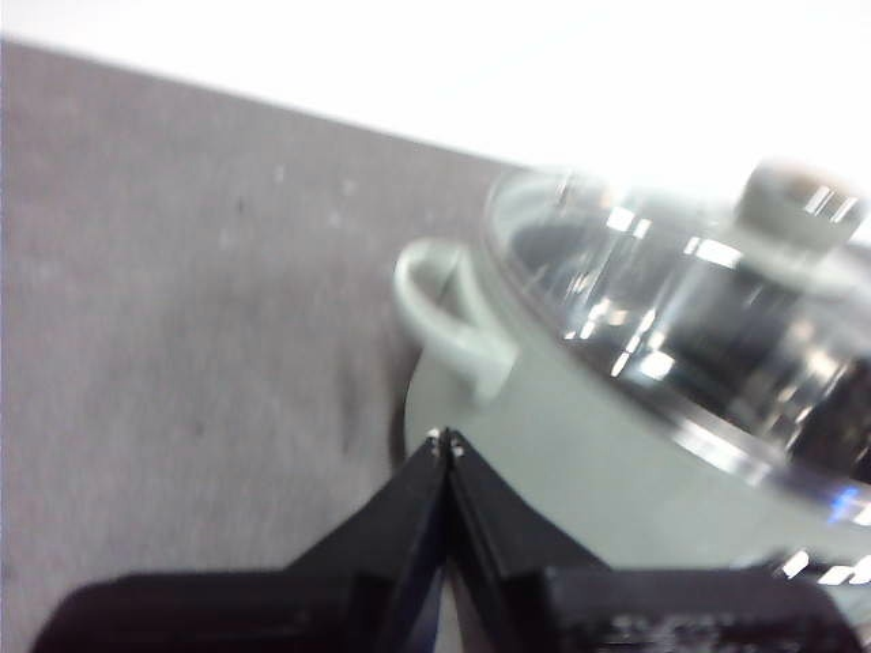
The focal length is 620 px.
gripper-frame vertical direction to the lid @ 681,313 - down
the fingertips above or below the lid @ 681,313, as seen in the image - below
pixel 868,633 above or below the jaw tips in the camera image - below
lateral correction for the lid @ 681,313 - right 13.8 centimeters
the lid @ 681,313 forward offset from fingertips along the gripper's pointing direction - 22.8 centimeters
